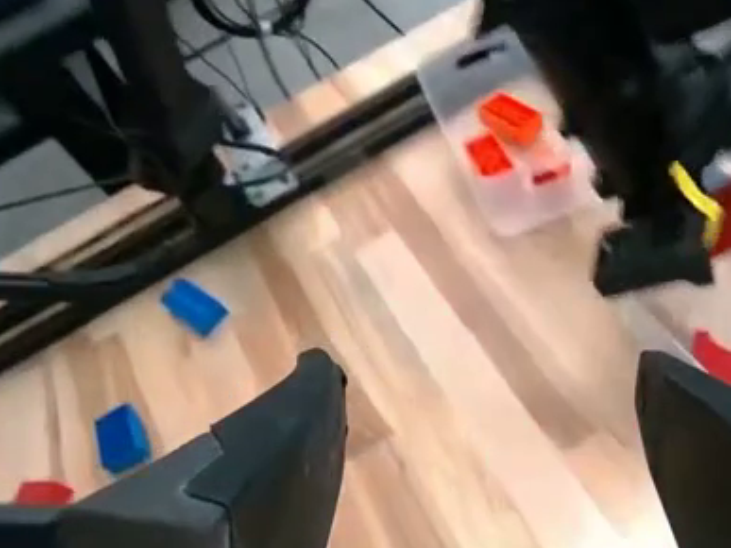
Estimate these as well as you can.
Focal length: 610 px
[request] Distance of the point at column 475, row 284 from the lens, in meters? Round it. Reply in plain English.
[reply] The point at column 475, row 284 is at a depth of 0.52 m.
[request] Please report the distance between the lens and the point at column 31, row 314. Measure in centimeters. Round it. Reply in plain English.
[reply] Seen from the camera, the point at column 31, row 314 lies at a depth of 67 cm.
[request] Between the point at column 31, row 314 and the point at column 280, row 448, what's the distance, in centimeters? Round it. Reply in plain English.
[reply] From the point at column 31, row 314 to the point at column 280, row 448 it is 68 cm.
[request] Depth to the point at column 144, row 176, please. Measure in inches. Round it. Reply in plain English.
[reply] From where the picture was taken, the point at column 144, row 176 is about 24 in away.
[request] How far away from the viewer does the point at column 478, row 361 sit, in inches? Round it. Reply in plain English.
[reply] The estimated depth of the point at column 478, row 361 from the camera is 19 in.
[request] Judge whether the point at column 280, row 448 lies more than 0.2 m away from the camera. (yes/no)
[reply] No
